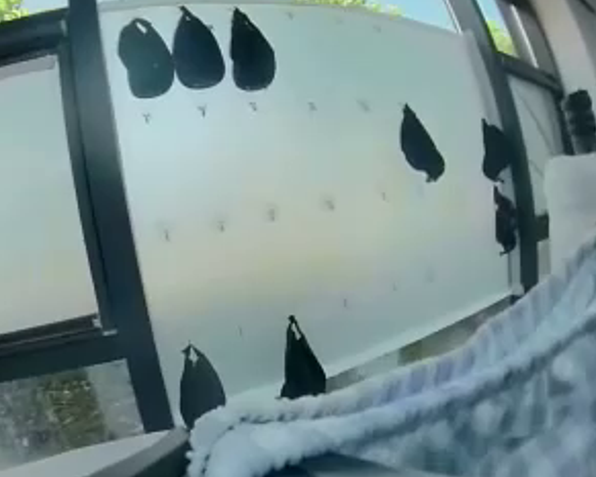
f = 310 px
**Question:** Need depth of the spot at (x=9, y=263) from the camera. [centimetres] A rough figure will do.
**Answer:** 50 centimetres, roughly.

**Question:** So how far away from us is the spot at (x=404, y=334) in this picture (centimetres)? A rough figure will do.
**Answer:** The depth is 112 centimetres.

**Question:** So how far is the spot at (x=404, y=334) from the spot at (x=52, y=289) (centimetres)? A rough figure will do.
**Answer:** My estimate is 113 centimetres.

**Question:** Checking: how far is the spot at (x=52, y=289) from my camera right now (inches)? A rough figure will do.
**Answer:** About 22 inches.

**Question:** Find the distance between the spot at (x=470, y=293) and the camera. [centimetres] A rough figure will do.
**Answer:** Its depth is about 130 centimetres.

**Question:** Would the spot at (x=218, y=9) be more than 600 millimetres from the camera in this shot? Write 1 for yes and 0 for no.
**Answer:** 1

